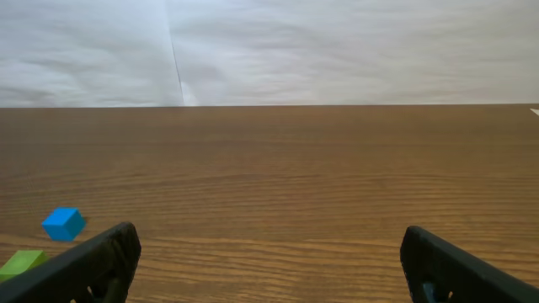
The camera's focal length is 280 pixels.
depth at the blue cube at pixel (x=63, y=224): 12.1in
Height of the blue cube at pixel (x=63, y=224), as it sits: 1.0in
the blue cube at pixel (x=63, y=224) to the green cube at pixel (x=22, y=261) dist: 2.0in
